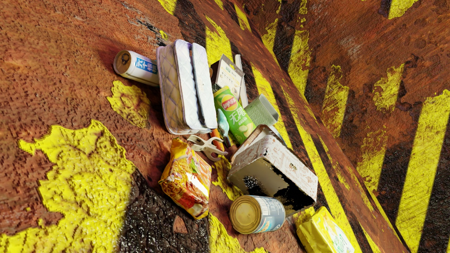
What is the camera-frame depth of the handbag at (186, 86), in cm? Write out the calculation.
Opposite edges: (178, 39), (192, 134)
Physical size parallel to the image plane ~ 20.5 cm
Apparent size = sqrt((192 - 178)**2 + (134 - 39)**2) = 96 px
Focal length ~ 320 px
Distance from the camera = focal length * physical size / apparent size = 320 * 20.5 / 96 = 68.3 cm
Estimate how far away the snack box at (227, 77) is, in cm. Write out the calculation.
Opposite edges: (222, 54), (238, 100)
Physical size parallel to the image plane ~ 15.5 cm
Apparent size = sqrt((238 - 222)**2 + (100 - 54)**2) = 49 px
Distance from the camera = focal length * physical size / apparent size = 320 * 15.5 / 49 = 101.2 cm
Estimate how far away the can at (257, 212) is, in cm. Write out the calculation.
Opposite edges: (229, 214), (285, 214)
Physical size parallel to the image plane ~ 11.5 cm
Apparent size = 285 - 229 = 56 px
Distance from the camera = focal length * physical size / apparent size = 320 * 11.5 / 56 = 65.7 cm
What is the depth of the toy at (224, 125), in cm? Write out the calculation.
Opposite edges: (219, 108), (229, 147)
Physical size parallel to the image plane ~ 10.6 cm
Apparent size = sqrt((229 - 219)**2 + (147 - 108)**2) = 40 px
Distance from the camera = focal length * physical size / apparent size = 320 * 10.6 / 40 = 84.8 cm
